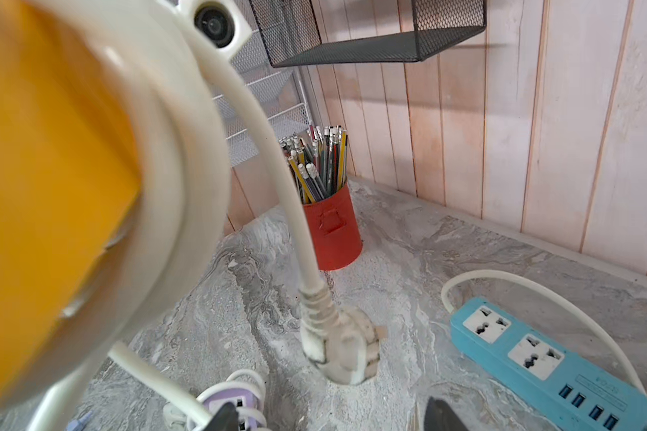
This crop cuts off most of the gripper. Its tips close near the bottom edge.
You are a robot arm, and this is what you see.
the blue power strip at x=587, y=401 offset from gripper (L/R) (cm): right 20.0
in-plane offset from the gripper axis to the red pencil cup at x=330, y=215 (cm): left 1.2, then down 10.8
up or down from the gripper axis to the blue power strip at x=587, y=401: down
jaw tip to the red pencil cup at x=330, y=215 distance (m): 0.388
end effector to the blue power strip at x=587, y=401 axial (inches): 4.8
